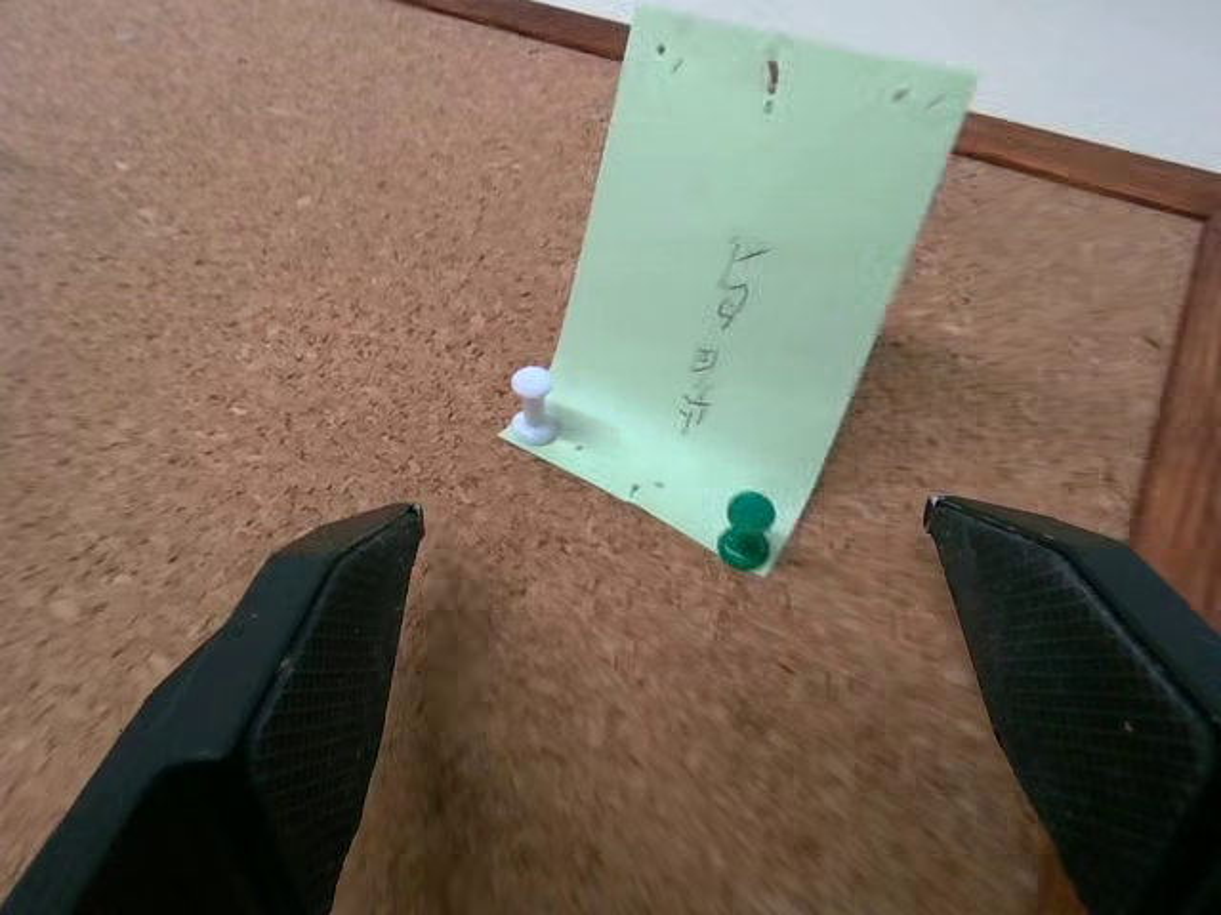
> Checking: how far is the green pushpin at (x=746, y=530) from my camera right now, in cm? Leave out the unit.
10.7
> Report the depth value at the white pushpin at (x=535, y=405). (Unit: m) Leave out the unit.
0.122
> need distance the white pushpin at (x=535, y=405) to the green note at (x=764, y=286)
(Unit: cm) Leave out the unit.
4.1
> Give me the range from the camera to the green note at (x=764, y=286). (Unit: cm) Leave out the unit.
11.6
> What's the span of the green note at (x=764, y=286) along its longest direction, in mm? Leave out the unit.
73
